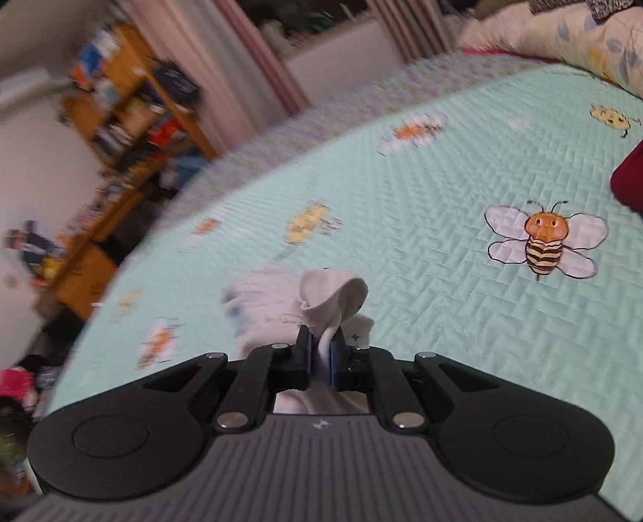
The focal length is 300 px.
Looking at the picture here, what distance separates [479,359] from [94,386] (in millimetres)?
706

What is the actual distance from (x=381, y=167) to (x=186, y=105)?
2109mm

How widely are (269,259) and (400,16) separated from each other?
2.162 meters

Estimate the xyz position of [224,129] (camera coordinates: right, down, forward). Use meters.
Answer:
(-0.795, -1.075, 2.196)

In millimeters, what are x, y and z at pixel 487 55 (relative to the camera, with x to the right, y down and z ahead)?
(643, -800, 829)

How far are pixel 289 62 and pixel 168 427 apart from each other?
2503mm

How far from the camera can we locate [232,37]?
174.1 centimetres

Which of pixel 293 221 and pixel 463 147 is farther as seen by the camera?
pixel 293 221

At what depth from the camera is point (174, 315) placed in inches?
19.61

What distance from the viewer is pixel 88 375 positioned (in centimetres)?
52.4

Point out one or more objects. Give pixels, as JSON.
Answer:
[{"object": "dark red cloth", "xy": [631, 180]}, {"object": "garment", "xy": [333, 292]}]

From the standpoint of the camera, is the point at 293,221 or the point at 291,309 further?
the point at 293,221

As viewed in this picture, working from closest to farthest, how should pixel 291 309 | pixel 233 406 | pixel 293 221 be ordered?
1. pixel 233 406
2. pixel 291 309
3. pixel 293 221

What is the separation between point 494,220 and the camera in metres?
0.289

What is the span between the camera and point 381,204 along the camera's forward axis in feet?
1.388

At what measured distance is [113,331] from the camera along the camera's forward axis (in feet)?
2.014

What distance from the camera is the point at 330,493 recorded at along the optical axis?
0.037m

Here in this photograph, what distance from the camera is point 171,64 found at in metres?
1.790
